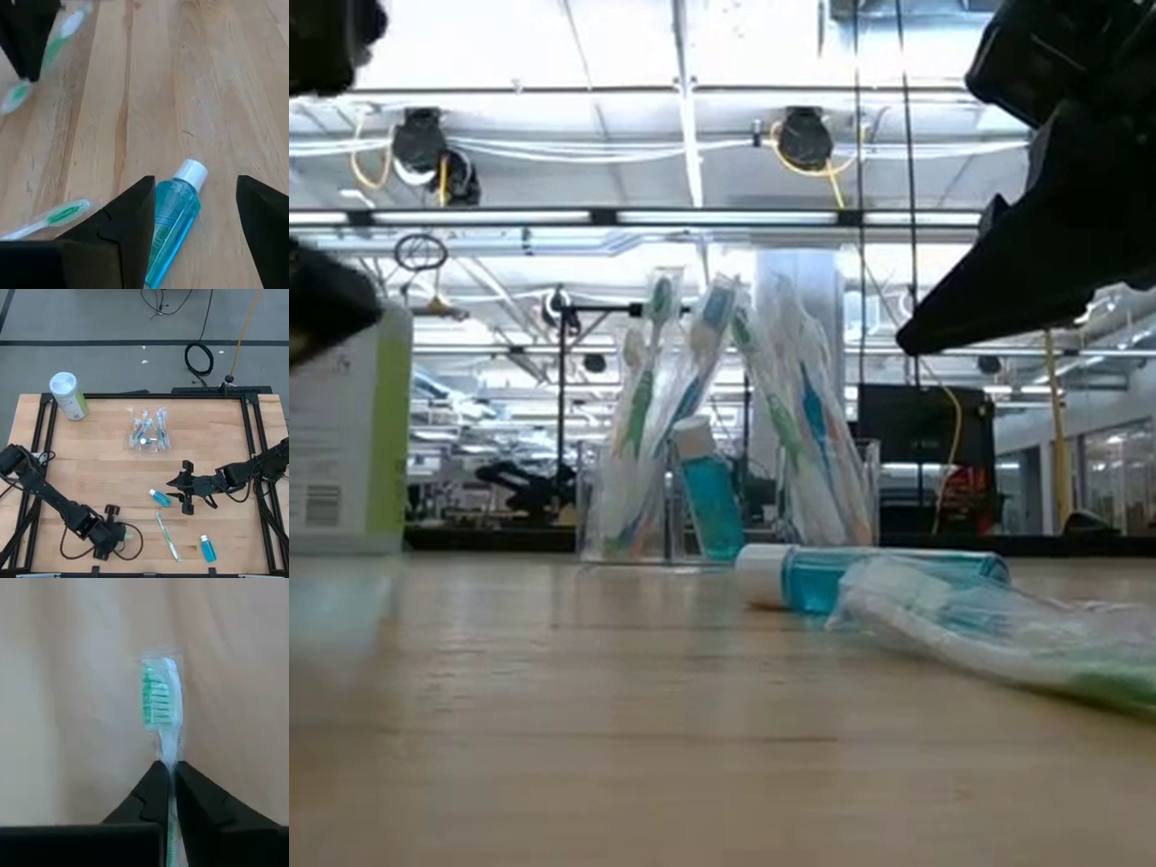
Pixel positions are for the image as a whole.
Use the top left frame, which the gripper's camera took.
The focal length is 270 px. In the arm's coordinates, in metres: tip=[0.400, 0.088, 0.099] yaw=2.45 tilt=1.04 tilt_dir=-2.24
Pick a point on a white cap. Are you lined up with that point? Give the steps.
White cap: at (192, 173)
Spot straight below the gripper: (191, 257)
Gap right in the image ≈ 0.003 m
Gap up in the image ≈ 0.053 m
Image right, in the arm's axes = (cos(yaw), sin(yaw)) = (cos(2.45), sin(2.45)) = (-0.770, 0.638)
Image up, in the arm's axes = (-sin(yaw), cos(yaw)) = (-0.638, -0.770)
Move = gap right · image right + gap up · image up = 0.003 · (-0.770, 0.638) + 0.053 · (-0.638, -0.770) = (-0.036, -0.039) m
Target = tip + move = (0.400, 0.088) + (-0.036, -0.039) = (0.364, 0.049) m
Length of the move = √((-0.036)² + (-0.039)²) = 0.053 m
Lined up (within 0.02 m)? 0.053 ≥ 0.02, so no
